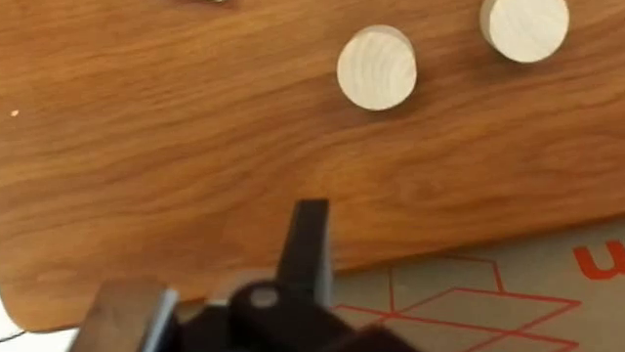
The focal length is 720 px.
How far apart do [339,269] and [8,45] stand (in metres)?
0.163

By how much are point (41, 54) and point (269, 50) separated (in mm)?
93

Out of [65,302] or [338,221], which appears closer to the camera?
[338,221]

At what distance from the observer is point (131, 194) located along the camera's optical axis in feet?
1.045

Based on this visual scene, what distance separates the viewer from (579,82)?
0.902 ft

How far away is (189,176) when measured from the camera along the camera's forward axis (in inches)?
12.29

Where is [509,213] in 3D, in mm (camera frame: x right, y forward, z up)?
(82, 293, -16)

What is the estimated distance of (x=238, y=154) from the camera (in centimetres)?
30.6

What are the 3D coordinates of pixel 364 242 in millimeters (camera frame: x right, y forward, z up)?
(23, 306, -28)

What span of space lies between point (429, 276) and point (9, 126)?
18.6cm

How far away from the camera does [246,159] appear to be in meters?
0.306

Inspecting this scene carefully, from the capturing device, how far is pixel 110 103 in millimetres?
308

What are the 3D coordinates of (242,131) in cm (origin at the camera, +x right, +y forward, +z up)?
(-2.8, 30.3, 1.9)

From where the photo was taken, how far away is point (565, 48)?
0.893ft

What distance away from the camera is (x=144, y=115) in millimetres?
308

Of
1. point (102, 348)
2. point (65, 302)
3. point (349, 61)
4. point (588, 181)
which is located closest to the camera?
point (102, 348)

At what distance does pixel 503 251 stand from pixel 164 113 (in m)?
0.153

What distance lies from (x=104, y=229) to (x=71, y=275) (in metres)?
0.027

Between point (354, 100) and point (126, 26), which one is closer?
point (354, 100)

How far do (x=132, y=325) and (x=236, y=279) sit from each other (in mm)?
214

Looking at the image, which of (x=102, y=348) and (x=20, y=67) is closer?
(x=102, y=348)

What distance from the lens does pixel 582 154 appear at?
0.282 metres

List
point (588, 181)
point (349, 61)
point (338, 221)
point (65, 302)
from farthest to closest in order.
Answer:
1. point (65, 302)
2. point (338, 221)
3. point (588, 181)
4. point (349, 61)
